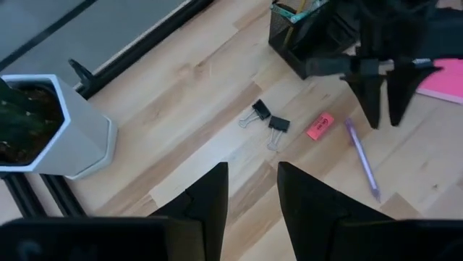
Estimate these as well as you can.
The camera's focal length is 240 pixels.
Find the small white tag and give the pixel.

I can't answer that: there isn't a small white tag in the photo.

Determine if the small pink eraser near x=318, y=125 is positioned left of the end effector.

No.

